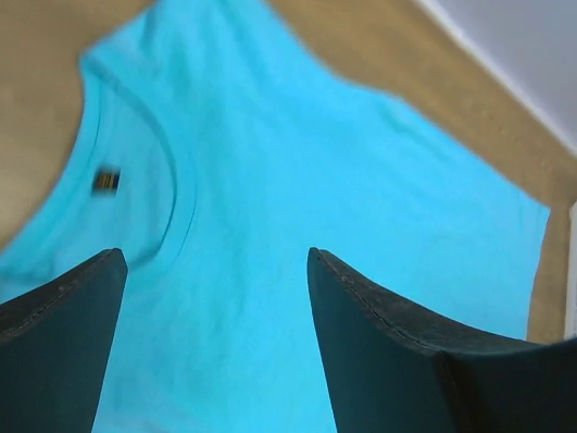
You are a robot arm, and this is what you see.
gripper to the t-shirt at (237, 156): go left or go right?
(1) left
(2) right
2
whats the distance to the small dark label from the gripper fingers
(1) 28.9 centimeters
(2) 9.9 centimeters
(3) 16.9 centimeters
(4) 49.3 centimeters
3
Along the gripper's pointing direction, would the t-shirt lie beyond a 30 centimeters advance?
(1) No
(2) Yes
1
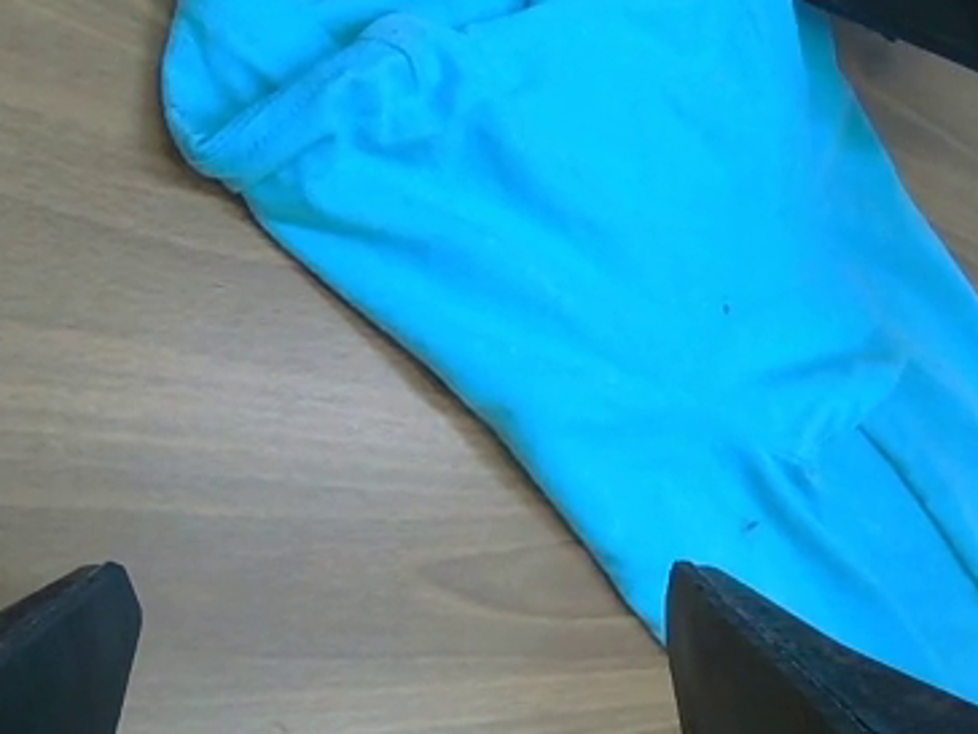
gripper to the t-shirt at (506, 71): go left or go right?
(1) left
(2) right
2
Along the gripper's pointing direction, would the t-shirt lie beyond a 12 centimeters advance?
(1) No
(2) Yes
2
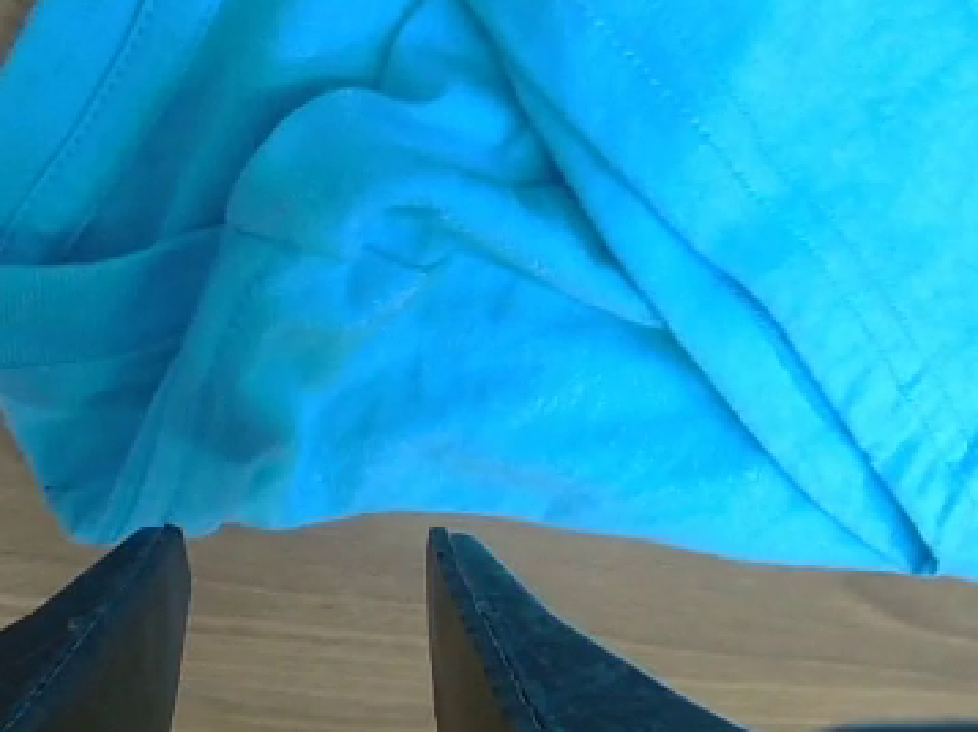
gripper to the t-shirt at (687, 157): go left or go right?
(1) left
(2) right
2
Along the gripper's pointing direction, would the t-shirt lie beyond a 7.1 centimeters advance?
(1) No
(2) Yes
1
